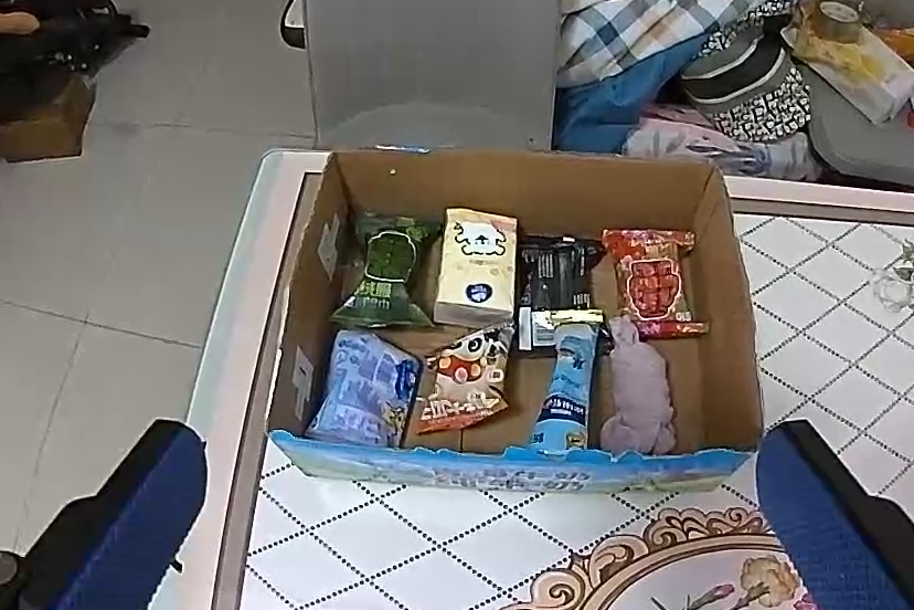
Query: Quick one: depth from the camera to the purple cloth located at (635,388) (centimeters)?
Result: 49.9 cm
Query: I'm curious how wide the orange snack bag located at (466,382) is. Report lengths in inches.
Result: 2.2 in
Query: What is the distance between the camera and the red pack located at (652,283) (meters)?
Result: 0.560 m
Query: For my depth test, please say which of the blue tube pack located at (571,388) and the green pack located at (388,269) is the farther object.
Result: The green pack
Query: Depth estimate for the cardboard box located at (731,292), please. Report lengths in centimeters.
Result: 49.6 cm
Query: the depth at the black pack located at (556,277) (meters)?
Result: 0.572 m
